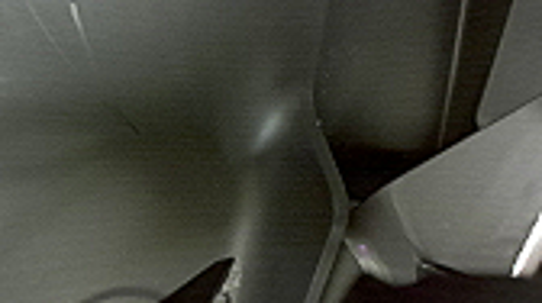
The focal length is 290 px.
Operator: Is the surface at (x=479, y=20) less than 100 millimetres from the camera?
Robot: No.
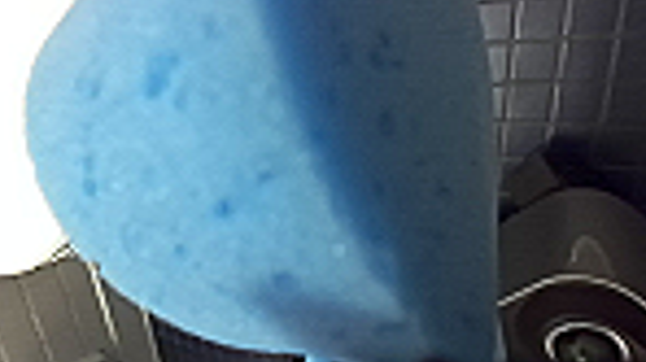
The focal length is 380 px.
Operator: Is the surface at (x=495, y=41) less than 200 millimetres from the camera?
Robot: No.
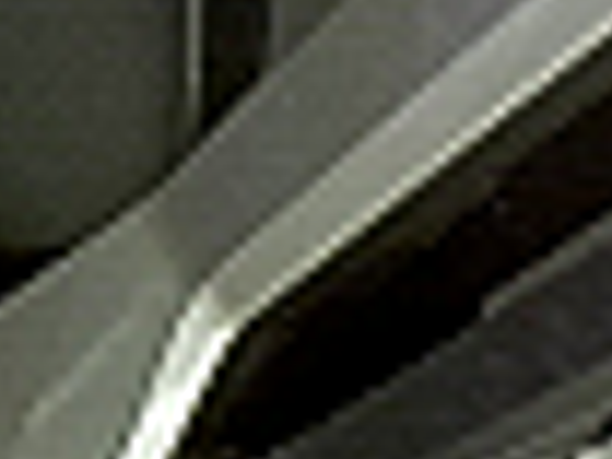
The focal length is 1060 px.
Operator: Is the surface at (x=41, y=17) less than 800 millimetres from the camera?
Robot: Yes.
